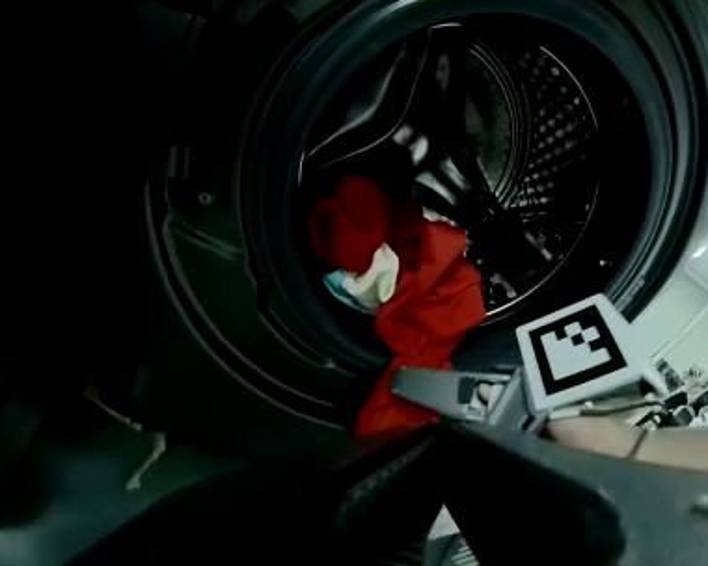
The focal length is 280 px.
Between the spot at pixel <278, 274> and the spot at pixel <496, 209>, the object deeper in the scene is the spot at pixel <496, 209>.
Of the spot at pixel <207, 250> and the spot at pixel <610, 419>, the one nearer the lens is the spot at pixel <610, 419>.
Comparing the spot at pixel <651, 77> with the spot at pixel <671, 157>, the object at greater depth is the spot at pixel <671, 157>.
From the look of it, the spot at pixel <250, 384> is 26.4 centimetres from the camera.
